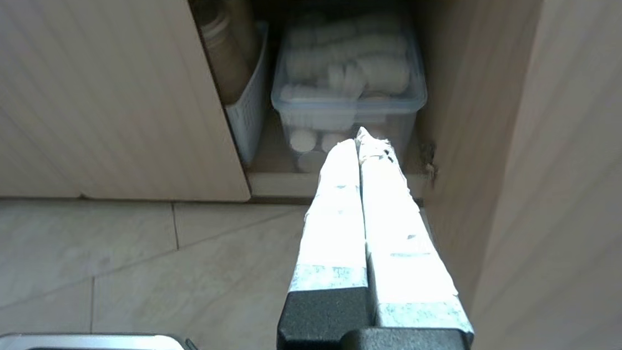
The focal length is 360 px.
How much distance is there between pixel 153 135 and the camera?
28.12 inches

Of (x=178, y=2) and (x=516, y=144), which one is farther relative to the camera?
(x=178, y=2)

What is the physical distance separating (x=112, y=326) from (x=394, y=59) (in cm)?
82.3

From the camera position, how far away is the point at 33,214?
3.117 feet

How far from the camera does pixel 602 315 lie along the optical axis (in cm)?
30.2

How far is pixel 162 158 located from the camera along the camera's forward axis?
768mm

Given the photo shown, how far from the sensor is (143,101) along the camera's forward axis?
0.648m

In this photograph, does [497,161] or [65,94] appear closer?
[497,161]

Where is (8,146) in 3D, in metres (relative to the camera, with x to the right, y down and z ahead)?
(-0.634, -0.060, 0.773)

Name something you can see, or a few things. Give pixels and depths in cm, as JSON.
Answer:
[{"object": "floor tiles", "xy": [139, 255], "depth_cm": 85.1}]

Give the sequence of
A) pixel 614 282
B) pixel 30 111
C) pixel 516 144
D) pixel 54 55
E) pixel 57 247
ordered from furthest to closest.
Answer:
pixel 57 247
pixel 30 111
pixel 54 55
pixel 516 144
pixel 614 282

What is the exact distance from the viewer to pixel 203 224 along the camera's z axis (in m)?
0.896

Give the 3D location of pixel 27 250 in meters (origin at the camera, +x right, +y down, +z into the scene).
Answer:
(-0.675, 0.180, 0.882)

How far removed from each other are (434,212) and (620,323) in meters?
0.473

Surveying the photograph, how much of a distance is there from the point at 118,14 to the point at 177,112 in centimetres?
18.9

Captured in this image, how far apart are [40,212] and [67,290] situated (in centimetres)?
27.1

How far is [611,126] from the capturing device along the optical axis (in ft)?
0.889

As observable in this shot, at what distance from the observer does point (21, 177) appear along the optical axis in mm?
858
